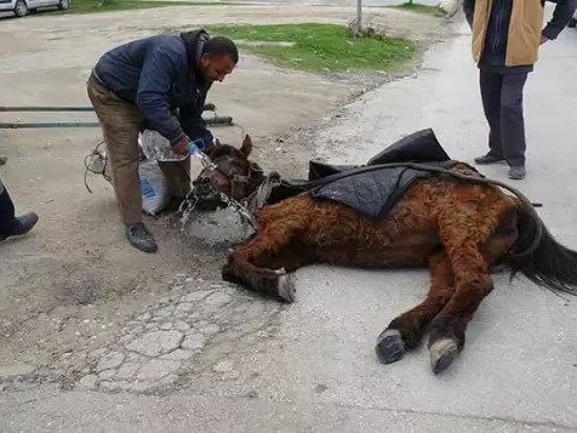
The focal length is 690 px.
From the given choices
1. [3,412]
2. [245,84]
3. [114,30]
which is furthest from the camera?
[114,30]

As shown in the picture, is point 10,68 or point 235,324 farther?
point 10,68

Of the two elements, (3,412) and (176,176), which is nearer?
(3,412)

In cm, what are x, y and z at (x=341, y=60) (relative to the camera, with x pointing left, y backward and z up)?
(-93, -1228, 277)

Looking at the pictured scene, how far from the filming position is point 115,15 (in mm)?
22136

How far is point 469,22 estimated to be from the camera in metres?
6.56

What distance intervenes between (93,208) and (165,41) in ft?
5.29

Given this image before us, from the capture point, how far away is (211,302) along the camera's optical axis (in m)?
3.88

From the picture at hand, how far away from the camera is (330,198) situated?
409cm

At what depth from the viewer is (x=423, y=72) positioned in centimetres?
1182

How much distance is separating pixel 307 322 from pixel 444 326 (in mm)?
722

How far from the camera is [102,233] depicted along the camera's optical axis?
4.81 metres

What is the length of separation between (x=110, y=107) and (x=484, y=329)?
2.75m

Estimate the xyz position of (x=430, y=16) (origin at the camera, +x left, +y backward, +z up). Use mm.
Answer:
(-4298, -21017, 6041)

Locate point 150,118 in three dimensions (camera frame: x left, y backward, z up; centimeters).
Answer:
(83, -416, 59)

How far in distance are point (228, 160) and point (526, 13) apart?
2993mm

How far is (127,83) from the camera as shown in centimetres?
449

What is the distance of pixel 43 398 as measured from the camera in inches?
118

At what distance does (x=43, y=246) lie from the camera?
15.0ft

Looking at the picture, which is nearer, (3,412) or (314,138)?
(3,412)

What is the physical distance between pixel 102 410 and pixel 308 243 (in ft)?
5.54

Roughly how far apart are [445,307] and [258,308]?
100 cm

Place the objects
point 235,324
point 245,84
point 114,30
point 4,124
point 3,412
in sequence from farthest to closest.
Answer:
point 114,30
point 245,84
point 4,124
point 235,324
point 3,412
